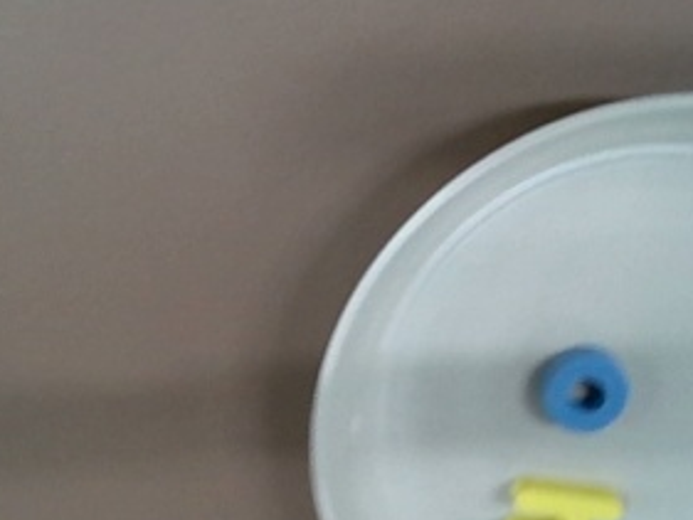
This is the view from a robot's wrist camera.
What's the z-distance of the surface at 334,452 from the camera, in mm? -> 275 mm.
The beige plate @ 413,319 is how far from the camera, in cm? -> 28 cm.
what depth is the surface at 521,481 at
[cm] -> 29 cm.
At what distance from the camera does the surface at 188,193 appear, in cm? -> 27 cm.
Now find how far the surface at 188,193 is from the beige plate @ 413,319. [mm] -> 74 mm.
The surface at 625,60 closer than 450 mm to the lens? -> Yes.
